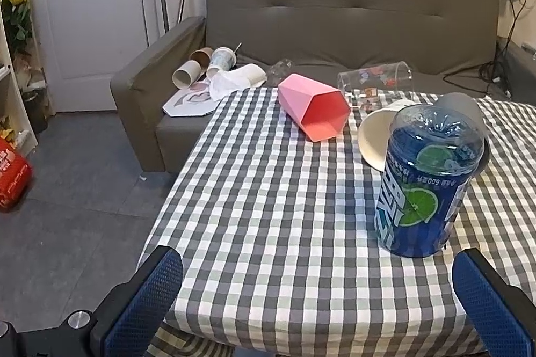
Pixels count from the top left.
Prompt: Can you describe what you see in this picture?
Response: My open gripper is facing a table with a black-and-white checked cloth, holding a blue container with a lime on it, a pink hexagonal cup and other containers, with a grey sofa behind it.

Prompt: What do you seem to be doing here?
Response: I seem to be handling cups and containers on a table, perhaps about to pick one up.

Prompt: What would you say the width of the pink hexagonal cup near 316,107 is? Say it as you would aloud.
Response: sixty millimetres

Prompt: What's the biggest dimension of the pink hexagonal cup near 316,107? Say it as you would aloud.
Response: one hundred three millimetres

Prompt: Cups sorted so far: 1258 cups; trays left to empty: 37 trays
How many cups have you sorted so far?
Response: I have sorted 1258 cups so far.

